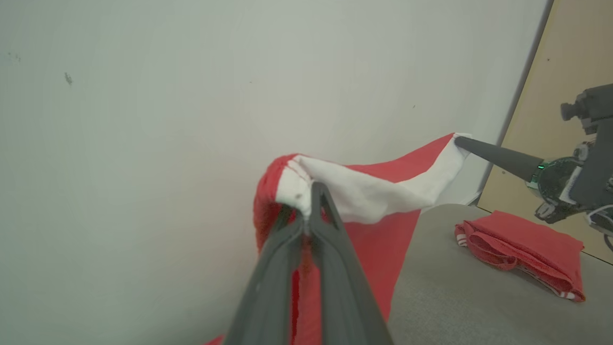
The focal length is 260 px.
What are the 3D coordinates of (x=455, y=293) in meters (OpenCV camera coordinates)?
(0.231, 0.189, 0.392)

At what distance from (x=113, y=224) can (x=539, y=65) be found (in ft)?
4.550

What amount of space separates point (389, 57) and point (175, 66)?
0.380 meters

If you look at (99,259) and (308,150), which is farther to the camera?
(308,150)

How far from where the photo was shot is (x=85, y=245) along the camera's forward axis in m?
0.254

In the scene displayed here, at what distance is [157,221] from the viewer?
298mm

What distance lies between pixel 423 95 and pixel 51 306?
72.7 cm

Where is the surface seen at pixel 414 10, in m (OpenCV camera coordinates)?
(0.200, -0.301, 0.490)

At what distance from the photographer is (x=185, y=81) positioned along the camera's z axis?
275mm

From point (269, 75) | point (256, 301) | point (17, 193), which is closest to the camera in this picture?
point (256, 301)

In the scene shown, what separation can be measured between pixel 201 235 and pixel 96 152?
0.521ft

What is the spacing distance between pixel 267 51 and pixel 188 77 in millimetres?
105

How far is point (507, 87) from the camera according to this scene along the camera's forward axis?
0.979 m

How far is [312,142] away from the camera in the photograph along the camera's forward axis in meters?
0.429

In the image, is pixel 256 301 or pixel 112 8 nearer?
pixel 256 301

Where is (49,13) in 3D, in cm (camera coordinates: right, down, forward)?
(-20.2, -12.6, 19.3)

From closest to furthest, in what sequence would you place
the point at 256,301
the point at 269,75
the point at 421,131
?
the point at 256,301
the point at 269,75
the point at 421,131

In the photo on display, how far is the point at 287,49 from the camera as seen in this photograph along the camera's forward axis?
0.346 meters

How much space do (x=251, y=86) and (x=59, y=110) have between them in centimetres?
19.1

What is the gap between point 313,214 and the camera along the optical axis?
0.088m

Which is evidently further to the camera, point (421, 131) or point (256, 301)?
point (421, 131)

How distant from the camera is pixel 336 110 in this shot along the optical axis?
44.4 centimetres

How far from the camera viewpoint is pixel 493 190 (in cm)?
114.8
